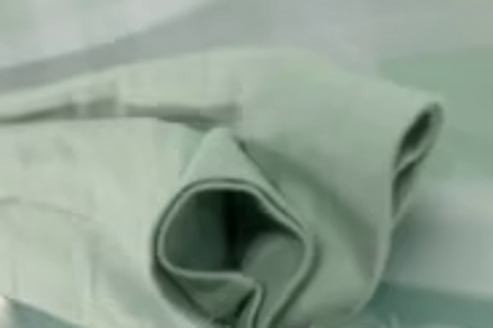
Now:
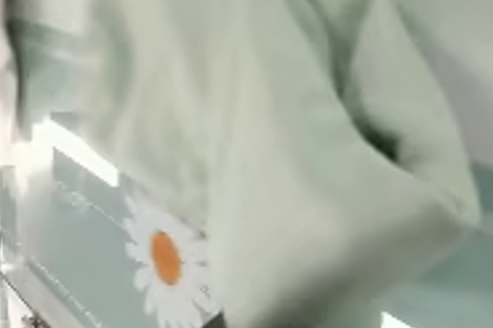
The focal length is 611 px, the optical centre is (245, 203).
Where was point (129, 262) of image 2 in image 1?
out of view
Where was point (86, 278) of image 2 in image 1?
out of view
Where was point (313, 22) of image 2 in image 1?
out of view
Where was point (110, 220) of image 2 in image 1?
out of view
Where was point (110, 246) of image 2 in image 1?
out of view
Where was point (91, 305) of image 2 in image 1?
out of view
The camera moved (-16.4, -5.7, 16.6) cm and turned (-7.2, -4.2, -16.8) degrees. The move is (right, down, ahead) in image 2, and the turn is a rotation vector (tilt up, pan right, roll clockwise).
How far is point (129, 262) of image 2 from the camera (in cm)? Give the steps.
Same point in image 1: out of view, so can't triangulate
Estimated depth ≈ 49.5 cm
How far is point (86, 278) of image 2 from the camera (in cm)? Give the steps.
Same point in image 1: out of view, so can't triangulate
Estimated depth ≈ 58.2 cm
